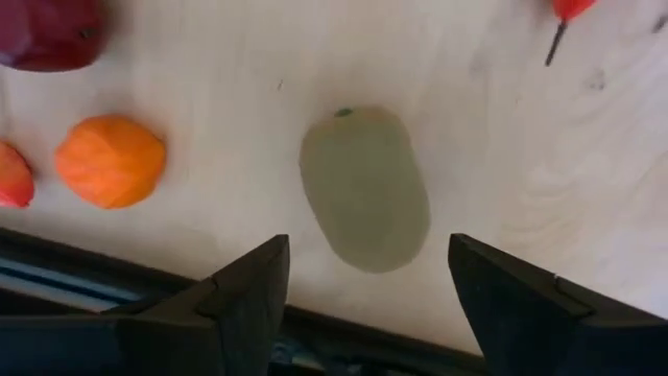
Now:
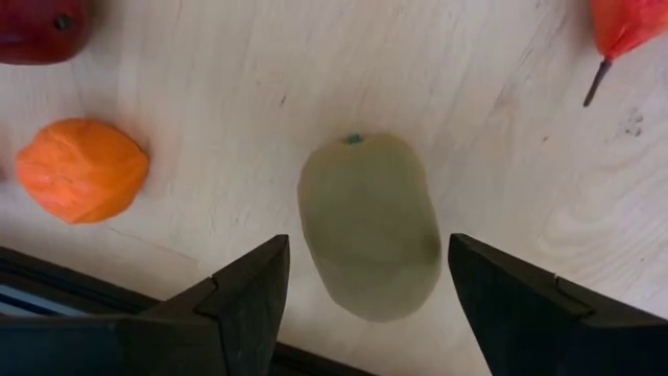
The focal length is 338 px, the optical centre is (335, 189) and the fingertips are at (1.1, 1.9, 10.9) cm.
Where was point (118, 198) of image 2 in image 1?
[143, 184]
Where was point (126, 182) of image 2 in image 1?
[148, 168]
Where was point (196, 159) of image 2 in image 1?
[207, 143]
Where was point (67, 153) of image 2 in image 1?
[96, 146]
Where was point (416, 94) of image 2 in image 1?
[399, 66]
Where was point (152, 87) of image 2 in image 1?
[164, 81]
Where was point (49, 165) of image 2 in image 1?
[82, 158]
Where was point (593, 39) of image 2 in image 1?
[551, 3]
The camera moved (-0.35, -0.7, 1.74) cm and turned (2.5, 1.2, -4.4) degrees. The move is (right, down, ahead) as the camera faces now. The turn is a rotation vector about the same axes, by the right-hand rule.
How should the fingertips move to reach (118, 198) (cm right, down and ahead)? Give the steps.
Same point in image 1: (143, 184)
Lens distortion: small
Corrected for the turn = (143, 184) rotated by (-2.5, -1.2, 4.4) degrees = (134, 184)
Disparity in x = 134 - 118 = 16 px
Pixels from centre = 134 - 335 = -201 px
Depth = (focal length * move right - pixels from centre * move ahead) / disparity = (338 * (-0.35) - (-201) * 1.74) / 16 = (-118.3 - (-349.74)) / 16 = 231.44 / 16 = 14.5 cm
Right of the camera = (x - centre x) * depth / focal length = (118 - 335) * 14.5 / 338 = -9.3 cm
Down from the camera = (y - centre y) * depth / focal length = (198 - 189) * 14.5 / 338 = 0.4 cm
From the fingertips = (right, down, depth) - fingertips = (-9.3, 0.4, 14.5) - (1.1, 1.9, 10.9) = (-10.4, -1.5, 3.6) cm
Is that point where the fingertips would close? no
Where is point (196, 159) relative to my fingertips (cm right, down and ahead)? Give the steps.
Same point in image 1: (207, 143)
Lens distortion: small
Corrected for the turn = (207, 143) rotated by (-2.5, -1.2, 4.4) degrees = (203, 148)
Disparity in y = 148 - 159 = -11 px
Pixels from centre = 148 - 189 = -41 px
Depth = (focal length * move down - pixels from centre * move ahead) / disparity = (338 * (-0.7) - (-41) * 1.74) / (-11) = (-236.6 - (-71.34)) / (-11) = -165.26 / (-11) = 15.0 cm
Right of the camera = (x - centre x) * depth / focal length = (196 - 335) * 15.0 / 338 = -6.2 cm
Down from the camera = (y - centre y) * depth / focal length = (159 - 189) * 15.0 / 338 = -1.3 cm
From the fingertips = (right, down, depth) - fingertips = (-6.2, -1.3, 15.0) - (1.1, 1.9, 10.9) = (-7.3, -3.2, 4.1) cm
Is that point where the fingertips would close? no
